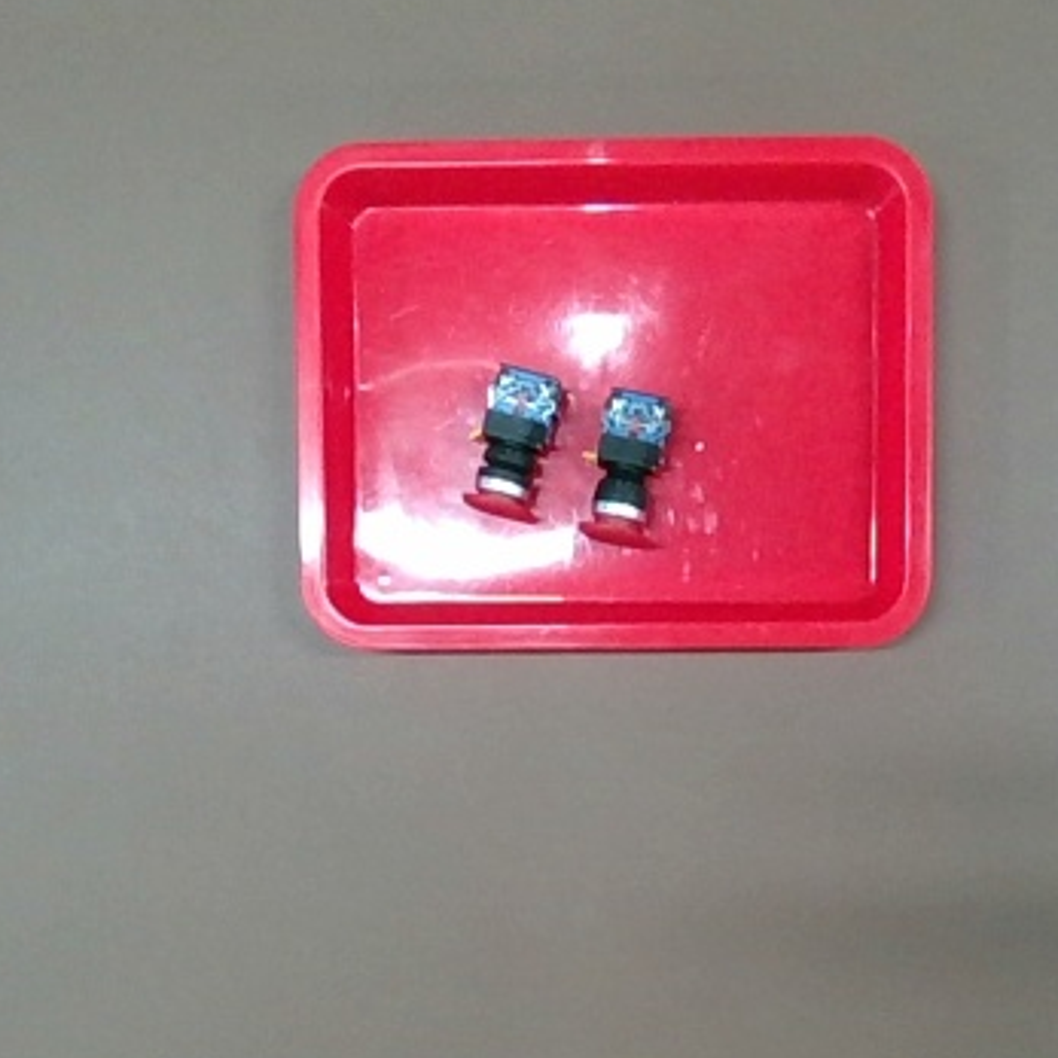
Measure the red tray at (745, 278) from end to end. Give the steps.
Actual size ≈ 33.3 cm
Opposite edges: (300, 393), (931, 393)
Size in the image = 931 - 300 = 631 px
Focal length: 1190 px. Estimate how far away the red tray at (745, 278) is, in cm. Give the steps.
Distance = focal length · actual size / size in the image = 1190 · 33.3 / 631 = 62.8 cm
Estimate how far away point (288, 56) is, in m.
0.638
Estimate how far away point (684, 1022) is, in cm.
66.4
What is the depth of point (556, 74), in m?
0.637
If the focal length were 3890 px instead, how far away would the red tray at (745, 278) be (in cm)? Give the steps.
Distance = focal length · actual size / size in the image = 3890 · 33.3 / 631 = 205.3 cm
